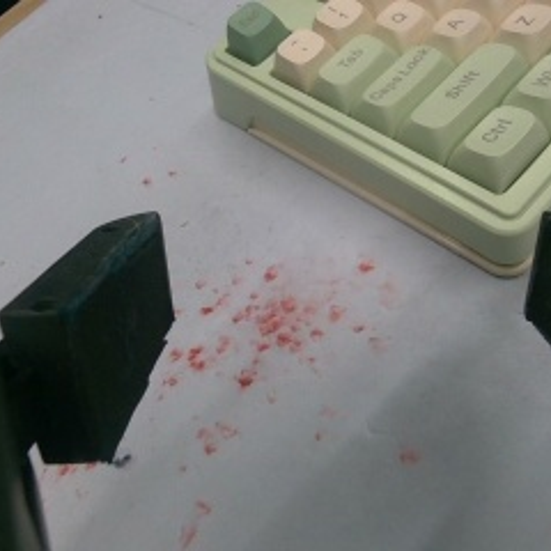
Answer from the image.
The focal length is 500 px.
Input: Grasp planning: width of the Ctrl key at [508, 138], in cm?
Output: 2.3 centimeters
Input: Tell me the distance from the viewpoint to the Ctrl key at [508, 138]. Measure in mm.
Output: 129 millimeters
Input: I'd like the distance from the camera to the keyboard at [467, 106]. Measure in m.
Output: 0.137 meters
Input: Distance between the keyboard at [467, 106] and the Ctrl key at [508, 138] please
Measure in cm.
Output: 1.6 centimeters
